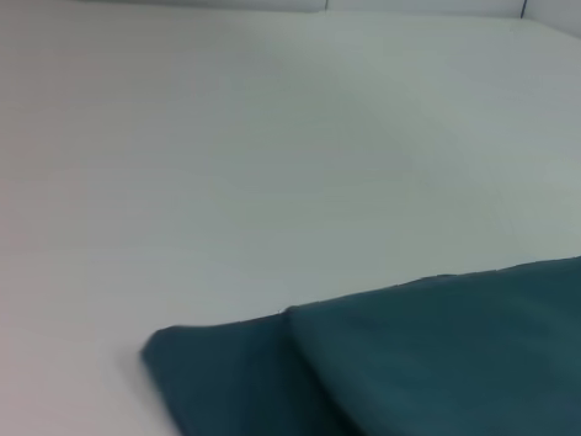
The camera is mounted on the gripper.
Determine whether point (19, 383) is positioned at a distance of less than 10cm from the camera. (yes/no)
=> no
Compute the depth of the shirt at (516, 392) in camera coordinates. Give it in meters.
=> 0.348
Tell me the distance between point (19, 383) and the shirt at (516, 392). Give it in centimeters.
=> 22.0
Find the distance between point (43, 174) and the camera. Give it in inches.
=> 19.5
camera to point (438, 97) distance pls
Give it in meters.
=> 0.788
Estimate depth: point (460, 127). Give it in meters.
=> 0.707
